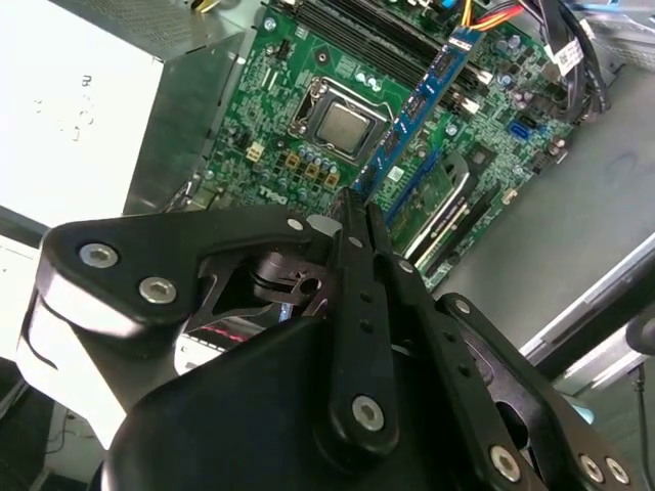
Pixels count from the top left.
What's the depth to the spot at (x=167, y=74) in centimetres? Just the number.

18.3

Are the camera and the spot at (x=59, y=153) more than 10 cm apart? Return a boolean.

true

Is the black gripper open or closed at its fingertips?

Closed

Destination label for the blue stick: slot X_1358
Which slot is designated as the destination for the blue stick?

The blue stick should go to slot X_1358.

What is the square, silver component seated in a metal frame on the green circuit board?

A computer processor

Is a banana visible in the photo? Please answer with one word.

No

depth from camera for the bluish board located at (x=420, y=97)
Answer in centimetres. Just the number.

16.3

